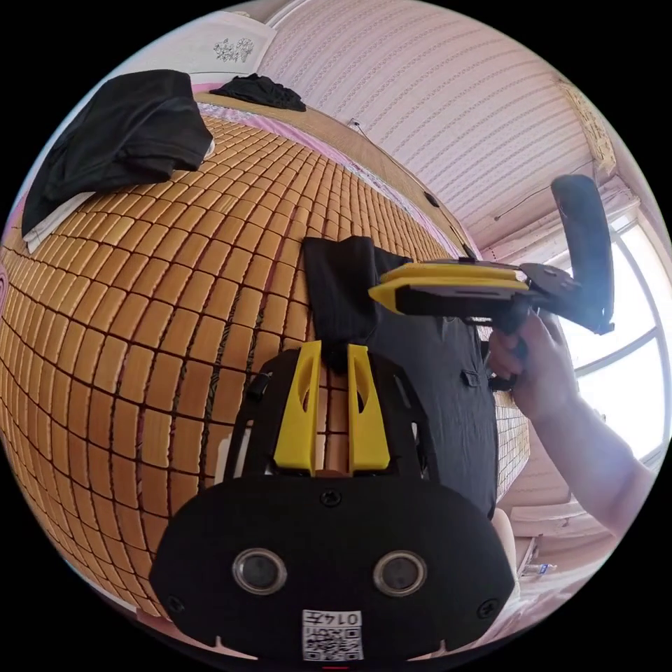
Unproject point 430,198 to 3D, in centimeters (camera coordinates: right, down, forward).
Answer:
(55.7, -88.6, 94.3)

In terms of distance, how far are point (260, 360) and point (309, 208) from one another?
245mm

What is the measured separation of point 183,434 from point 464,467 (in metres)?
0.416

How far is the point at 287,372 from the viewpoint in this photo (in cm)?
9.5

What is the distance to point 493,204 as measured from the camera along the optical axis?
1.240 meters

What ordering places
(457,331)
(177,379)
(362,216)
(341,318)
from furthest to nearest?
(457,331), (362,216), (341,318), (177,379)

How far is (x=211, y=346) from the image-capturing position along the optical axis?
0.135 meters

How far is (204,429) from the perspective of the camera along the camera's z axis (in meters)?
0.112

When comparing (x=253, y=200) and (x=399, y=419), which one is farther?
(x=253, y=200)

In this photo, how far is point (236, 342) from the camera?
5.86 inches

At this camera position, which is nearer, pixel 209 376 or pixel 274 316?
pixel 209 376

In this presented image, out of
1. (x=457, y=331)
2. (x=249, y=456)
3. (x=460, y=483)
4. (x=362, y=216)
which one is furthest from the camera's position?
(x=457, y=331)

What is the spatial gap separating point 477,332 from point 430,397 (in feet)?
1.217

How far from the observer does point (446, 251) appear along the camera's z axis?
657mm

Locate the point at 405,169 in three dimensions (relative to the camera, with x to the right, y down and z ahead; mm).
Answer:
(474, -1251, 1050)

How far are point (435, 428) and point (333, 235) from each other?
0.322m

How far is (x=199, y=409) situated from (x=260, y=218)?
0.710 feet

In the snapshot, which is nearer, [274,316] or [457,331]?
[274,316]

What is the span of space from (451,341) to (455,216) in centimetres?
184.6

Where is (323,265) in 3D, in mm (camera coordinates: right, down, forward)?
(-20, -91, 223)

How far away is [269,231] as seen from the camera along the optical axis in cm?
20.2

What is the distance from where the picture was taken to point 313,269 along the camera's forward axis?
216mm

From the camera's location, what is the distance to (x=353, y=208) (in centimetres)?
34.1
